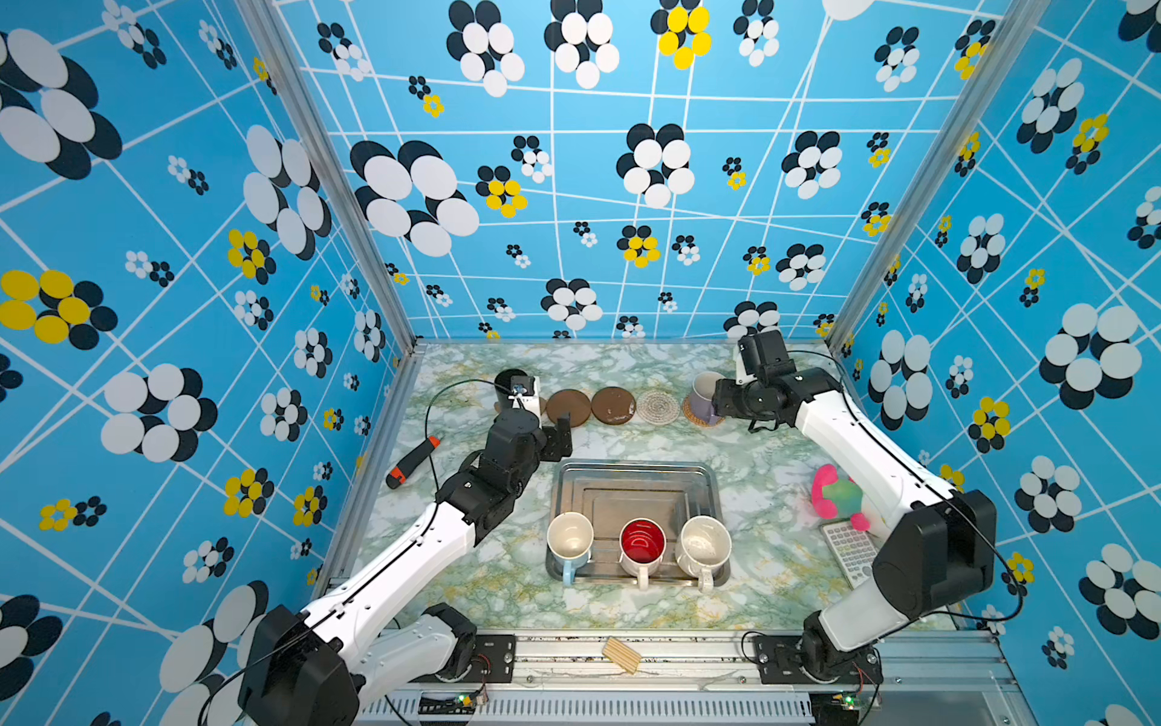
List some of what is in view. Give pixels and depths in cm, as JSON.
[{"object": "red inside mug", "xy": [644, 541], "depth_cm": 86.4}, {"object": "scratched brown round coaster", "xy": [612, 405], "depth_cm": 108.4}, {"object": "white mug blue handle", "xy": [571, 535], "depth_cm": 87.1}, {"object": "white mug", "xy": [704, 544], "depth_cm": 86.5}]
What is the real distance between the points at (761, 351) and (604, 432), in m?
0.471
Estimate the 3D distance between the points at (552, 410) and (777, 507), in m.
0.542
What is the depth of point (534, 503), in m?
0.937
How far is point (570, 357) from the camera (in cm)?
120.0
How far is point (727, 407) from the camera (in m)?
0.778
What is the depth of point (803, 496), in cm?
94.6
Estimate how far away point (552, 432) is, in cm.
69.5
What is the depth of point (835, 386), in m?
0.591
